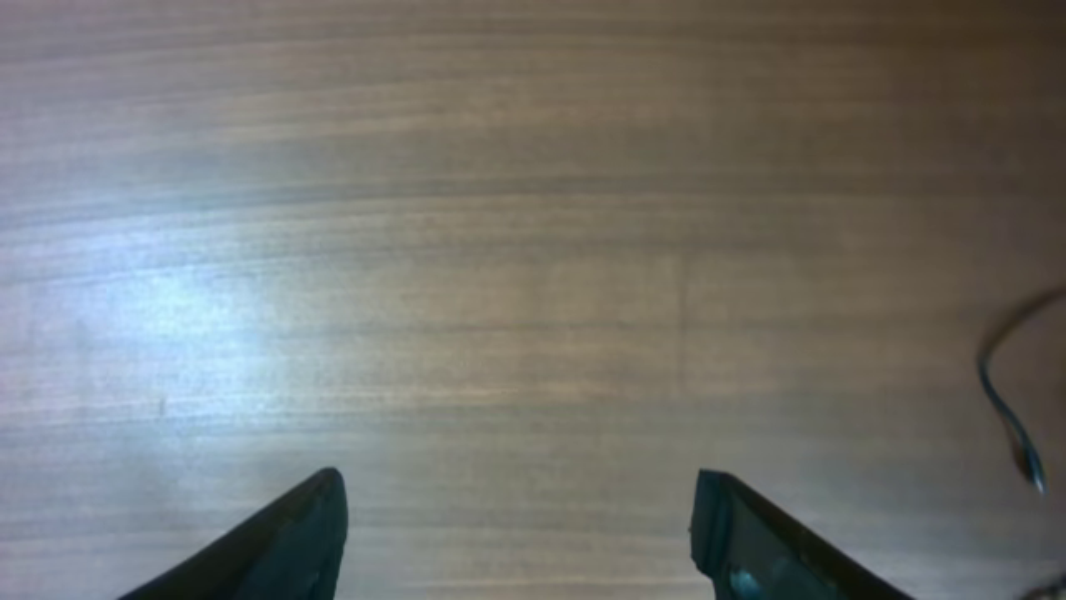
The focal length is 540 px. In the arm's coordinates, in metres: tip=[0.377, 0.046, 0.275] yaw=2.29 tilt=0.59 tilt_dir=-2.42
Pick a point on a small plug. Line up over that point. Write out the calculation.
Small plug: at (1035, 477)
Spot straight below the gripper: (529, 413)
Gap right in the image: about 0.341 m
Gap up in the image: about -0.041 m
Image right, in the arm's axes = (cos(yaw), sin(yaw)) = (cos(2.29), sin(2.29)) = (-0.659, 0.752)
Image up, in the arm's axes = (-sin(yaw), cos(yaw)) = (-0.752, -0.659)
Move = gap right * image right + gap up * image up = 0.341 * (-0.659, 0.752) + (-0.041) * (-0.752, -0.659) = (-0.194, 0.283) m
Target = tip + move = (0.377, 0.046) + (-0.194, 0.283) = (0.183, 0.329) m
Distance to move = sqrt((-0.194)^2 + 0.283^2) = 0.343 m
Lined up already (within 0.02 m)? 0.343 >= 0.02, so no
